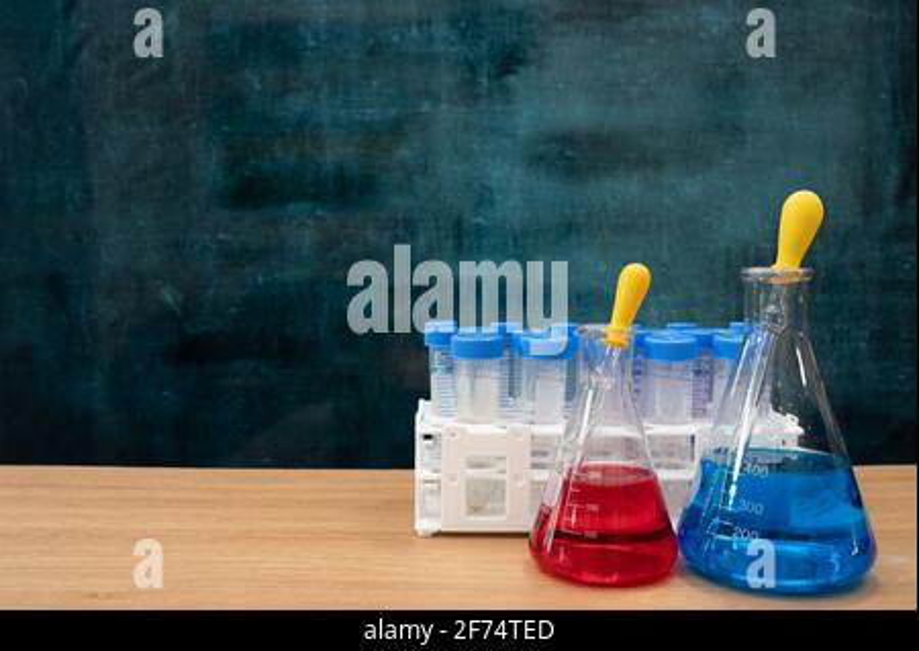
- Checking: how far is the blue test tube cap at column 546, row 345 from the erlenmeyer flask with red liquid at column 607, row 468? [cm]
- 9.4 centimetres
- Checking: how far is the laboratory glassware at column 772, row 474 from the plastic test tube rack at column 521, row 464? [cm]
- 15.2 centimetres
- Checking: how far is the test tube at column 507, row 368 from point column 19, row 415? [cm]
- 41.9 centimetres
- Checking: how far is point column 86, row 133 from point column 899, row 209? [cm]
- 61.5 centimetres
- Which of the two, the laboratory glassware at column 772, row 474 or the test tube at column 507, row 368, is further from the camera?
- The test tube
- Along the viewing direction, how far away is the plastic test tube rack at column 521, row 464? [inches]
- 32.3 inches
